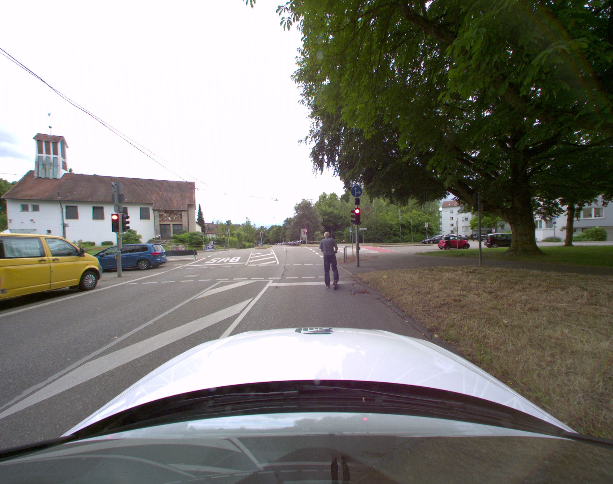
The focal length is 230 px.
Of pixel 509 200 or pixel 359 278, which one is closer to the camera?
pixel 359 278

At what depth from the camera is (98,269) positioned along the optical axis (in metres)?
8.44

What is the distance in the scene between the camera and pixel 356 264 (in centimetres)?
1331

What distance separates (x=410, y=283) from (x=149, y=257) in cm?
1475

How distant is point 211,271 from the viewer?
1205 centimetres

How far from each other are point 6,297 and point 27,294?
445 millimetres

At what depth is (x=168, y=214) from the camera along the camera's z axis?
139 feet

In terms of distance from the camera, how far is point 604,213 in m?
29.4

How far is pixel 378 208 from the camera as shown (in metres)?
42.9

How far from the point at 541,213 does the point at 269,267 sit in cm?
1902

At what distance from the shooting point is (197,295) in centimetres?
655

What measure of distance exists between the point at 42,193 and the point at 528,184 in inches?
2386

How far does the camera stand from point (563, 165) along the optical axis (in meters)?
10.8

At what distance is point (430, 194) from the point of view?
18.1 metres

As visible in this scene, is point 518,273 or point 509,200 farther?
point 509,200

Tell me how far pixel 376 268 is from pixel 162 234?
43525 mm

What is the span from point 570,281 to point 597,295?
1399mm

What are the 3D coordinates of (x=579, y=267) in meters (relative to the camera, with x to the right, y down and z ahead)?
(9.13, 0.90, 7.79)

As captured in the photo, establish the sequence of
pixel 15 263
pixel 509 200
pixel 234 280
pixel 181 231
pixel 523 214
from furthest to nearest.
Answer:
pixel 181 231
pixel 509 200
pixel 523 214
pixel 234 280
pixel 15 263

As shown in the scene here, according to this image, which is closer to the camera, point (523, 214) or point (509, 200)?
point (523, 214)

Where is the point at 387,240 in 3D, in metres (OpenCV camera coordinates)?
(14.12, -0.08, 42.16)

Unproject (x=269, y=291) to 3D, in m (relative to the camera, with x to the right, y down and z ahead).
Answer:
(-1.27, 1.53, 7.03)

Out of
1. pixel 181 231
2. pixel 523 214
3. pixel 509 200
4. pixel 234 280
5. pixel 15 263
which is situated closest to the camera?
pixel 15 263
